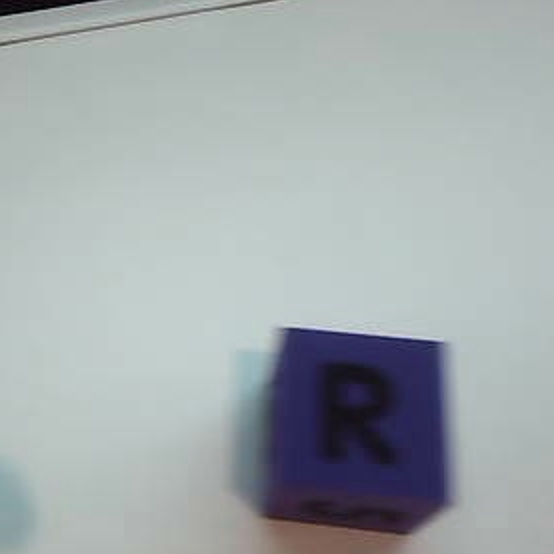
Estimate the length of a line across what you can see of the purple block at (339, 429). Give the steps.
Physical span ≈ 4.9 cm
Opposite edges: (270, 423), (442, 439)
Apparent span = √((442 - 270)² + (439 - 423)²) = 173 px
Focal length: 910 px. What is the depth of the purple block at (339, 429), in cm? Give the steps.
Distance from the camera = focal length · physical span / apparent span = 910 · 4.9 / 173 = 25.8 cm
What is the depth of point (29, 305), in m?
0.333
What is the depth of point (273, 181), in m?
0.353
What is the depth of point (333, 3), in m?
0.386
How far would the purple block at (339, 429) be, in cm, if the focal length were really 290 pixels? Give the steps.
Distance from the camera = focal length · physical span / apparent span = 290 · 4.9 / 173 = 8.2 cm
